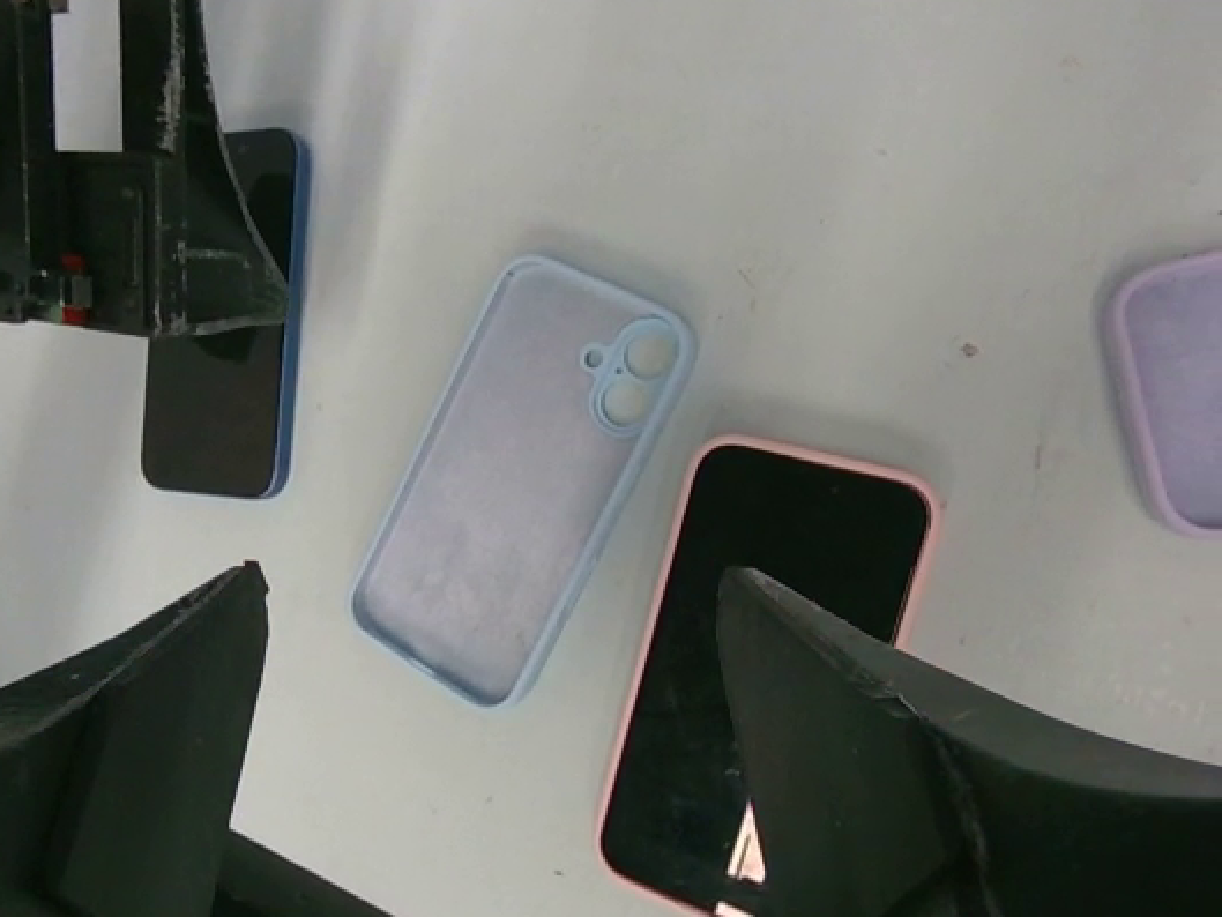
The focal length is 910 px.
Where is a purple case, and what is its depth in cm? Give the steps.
Position in the image: (1167, 315)
Opposite edges: (1166, 264), (1166, 523)
Span in the image = 523 - 264 = 259 px
Physical span ≈ 7.2 cm
Distance = focal length · physical span / span in the image = 910 · 7.2 / 259 = 25.3 cm
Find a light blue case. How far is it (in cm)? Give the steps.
Position in the image: (571, 368)
Opposite edges: (422, 668), (612, 288)
Span in the image = √((612 - 422)² + (668 - 288)²) = 425 px
Physical span ≈ 15.3 cm
Distance = focal length · physical span / span in the image = 910 · 15.3 / 425 = 32.8 cm
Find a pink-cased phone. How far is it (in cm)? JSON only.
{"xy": [911, 541], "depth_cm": 26.3}
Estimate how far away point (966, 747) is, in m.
0.077
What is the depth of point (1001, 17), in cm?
26.9
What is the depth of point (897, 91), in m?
0.279
